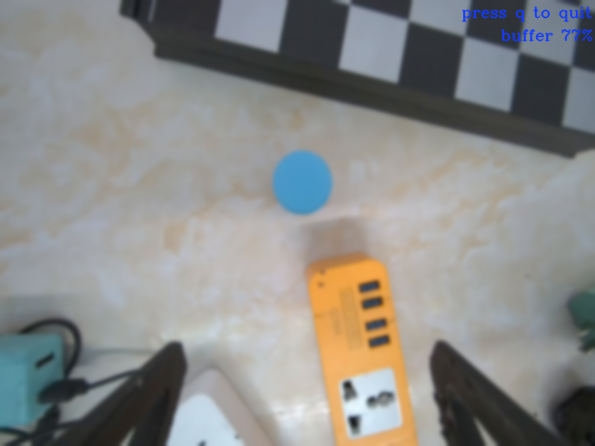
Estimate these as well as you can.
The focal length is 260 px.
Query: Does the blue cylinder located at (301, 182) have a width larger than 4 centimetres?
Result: no
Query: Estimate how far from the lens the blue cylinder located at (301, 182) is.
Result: 12.5 centimetres
